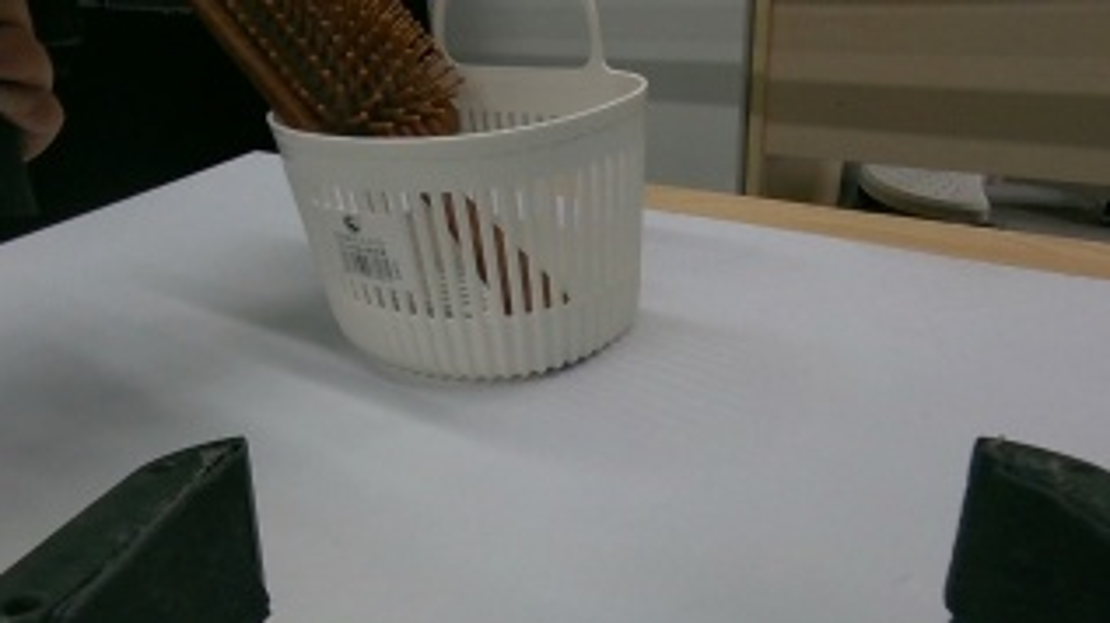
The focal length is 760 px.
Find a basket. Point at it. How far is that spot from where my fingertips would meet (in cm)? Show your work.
Where the fingertips would meet: pixel (594, 463), depth ≈ 11.2 cm
Basket: pixel (470, 229), depth ≈ 27.4 cm
Forward = object depth - fingertip depth = 27.4 - 11.2 = 16.2 cm
Right of the fingertips ≈ -3.2 cm
Down from the fingertips ≈ -7.5 cm
Straight-line distance = √(forward² + right² + down²) = √(16.2² + (-3.2)² + (-7.5)²) = 18.1 cm
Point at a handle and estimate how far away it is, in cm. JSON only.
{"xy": [593, 43], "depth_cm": 30.8}
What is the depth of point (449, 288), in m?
0.287
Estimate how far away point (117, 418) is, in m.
0.322
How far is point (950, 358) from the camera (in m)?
0.299
